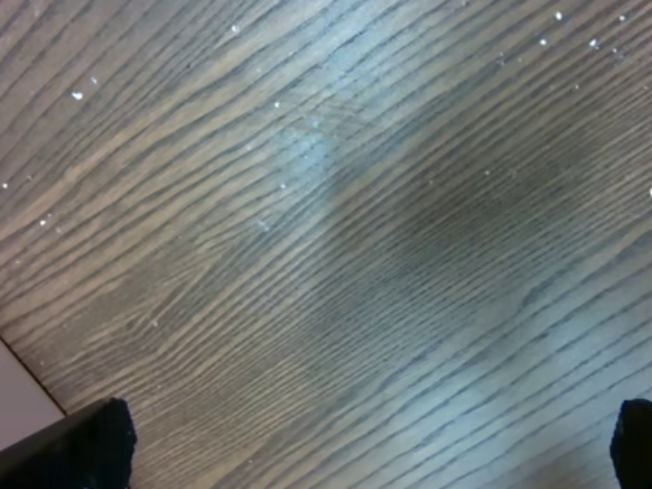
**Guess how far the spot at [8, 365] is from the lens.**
273 millimetres

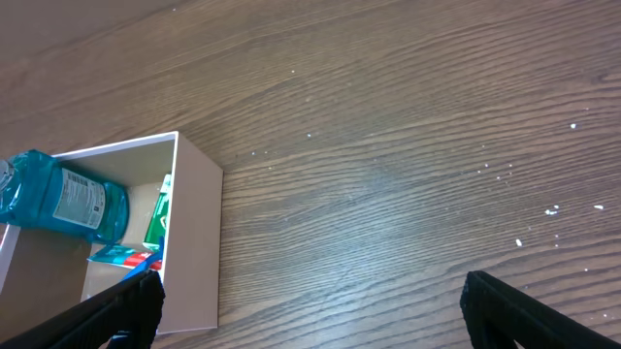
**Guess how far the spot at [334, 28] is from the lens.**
465 millimetres

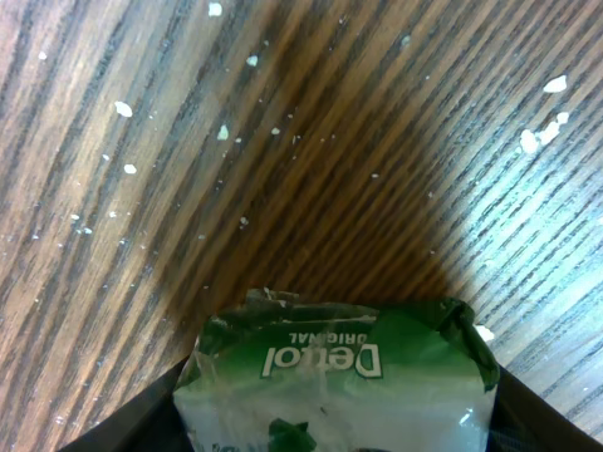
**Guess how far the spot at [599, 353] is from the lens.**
88 millimetres

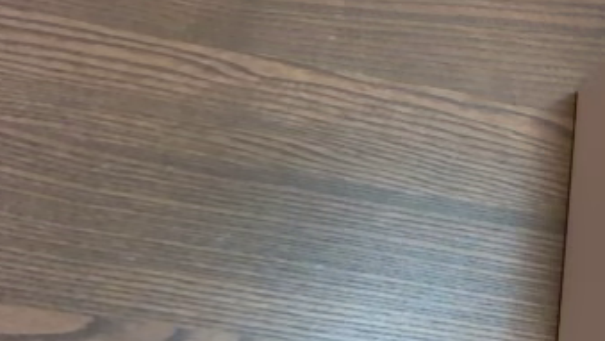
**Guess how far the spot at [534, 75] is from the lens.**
365 millimetres

